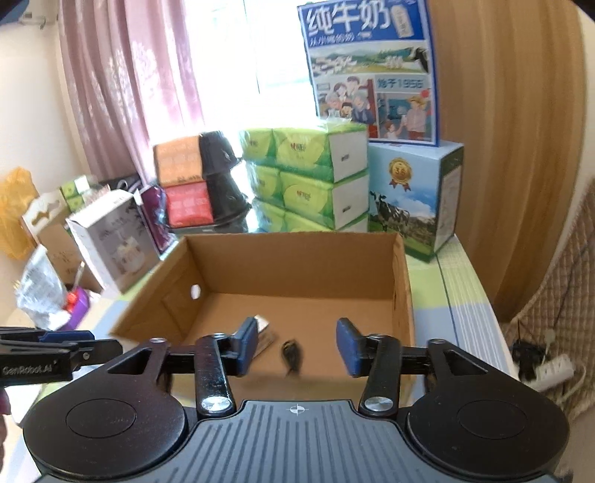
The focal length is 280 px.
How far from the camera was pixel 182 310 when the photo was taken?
0.415 meters

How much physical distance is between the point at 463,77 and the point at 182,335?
28.51 inches

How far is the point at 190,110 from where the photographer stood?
4.066ft

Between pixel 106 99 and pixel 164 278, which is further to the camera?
pixel 106 99

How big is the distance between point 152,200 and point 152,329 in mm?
349

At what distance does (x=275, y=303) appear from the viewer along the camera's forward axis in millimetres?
460

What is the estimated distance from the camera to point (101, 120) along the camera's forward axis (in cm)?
129.6

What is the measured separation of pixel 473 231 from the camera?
24.32 inches

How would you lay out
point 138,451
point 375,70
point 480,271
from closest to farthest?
1. point 138,451
2. point 375,70
3. point 480,271

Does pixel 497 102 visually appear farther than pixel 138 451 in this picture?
Yes

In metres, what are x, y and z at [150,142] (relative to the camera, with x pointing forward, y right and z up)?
(1.347, -0.856, 0.663)

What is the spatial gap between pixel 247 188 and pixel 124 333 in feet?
1.352

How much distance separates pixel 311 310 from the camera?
436mm

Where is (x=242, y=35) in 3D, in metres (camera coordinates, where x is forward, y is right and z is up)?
(1.123, -0.301, 1.197)

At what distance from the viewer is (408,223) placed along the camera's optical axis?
18.52 inches

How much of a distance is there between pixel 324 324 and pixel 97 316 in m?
0.481

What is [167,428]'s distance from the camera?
0.045 metres

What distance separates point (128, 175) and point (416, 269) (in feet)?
5.603

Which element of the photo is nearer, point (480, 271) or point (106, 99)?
point (480, 271)

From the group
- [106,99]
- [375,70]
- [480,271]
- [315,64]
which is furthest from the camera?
[106,99]

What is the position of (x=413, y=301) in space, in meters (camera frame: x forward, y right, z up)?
(0.418, 0.186, -0.071)

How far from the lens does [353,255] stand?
382 millimetres

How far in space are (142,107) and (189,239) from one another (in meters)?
1.315
